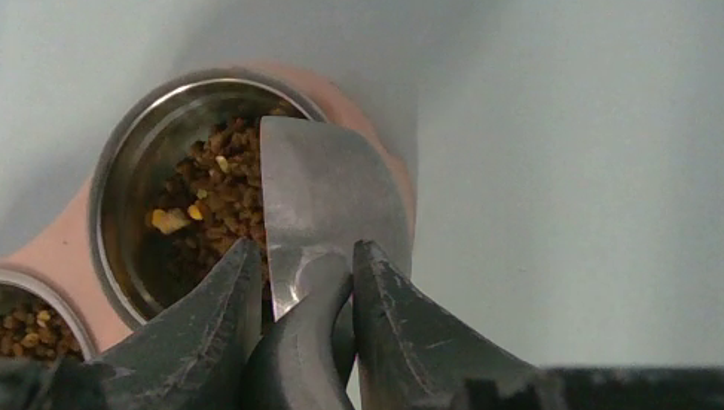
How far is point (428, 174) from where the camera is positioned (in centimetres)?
31.5

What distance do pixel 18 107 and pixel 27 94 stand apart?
0.033 feet

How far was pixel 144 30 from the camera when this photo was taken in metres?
0.36

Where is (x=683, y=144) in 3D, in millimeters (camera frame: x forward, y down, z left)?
(292, -27, -141)

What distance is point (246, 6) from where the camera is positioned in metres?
0.35

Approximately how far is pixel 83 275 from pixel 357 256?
0.21 metres

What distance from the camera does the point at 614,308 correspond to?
292 millimetres

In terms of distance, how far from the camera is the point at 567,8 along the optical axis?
1.009 ft

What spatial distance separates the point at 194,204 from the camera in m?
0.32

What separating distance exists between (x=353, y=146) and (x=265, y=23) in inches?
7.06

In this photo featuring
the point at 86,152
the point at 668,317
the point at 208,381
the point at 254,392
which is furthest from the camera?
the point at 86,152

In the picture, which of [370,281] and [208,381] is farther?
[370,281]

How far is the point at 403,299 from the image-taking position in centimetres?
10.6

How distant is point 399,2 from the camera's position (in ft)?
1.07

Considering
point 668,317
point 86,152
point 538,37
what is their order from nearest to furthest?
point 668,317 < point 538,37 < point 86,152

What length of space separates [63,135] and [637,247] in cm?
31.3

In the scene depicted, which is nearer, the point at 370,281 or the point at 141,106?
the point at 370,281

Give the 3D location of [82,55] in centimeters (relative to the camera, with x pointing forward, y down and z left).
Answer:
(36.8, -9.0, 16.8)

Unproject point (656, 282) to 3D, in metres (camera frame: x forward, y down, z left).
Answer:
(0.290, 0.033, -0.127)

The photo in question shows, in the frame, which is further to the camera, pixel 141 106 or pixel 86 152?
pixel 86 152

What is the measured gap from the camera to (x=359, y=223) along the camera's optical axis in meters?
0.18

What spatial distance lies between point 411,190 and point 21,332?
8.68 inches

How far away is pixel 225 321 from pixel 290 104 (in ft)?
0.64
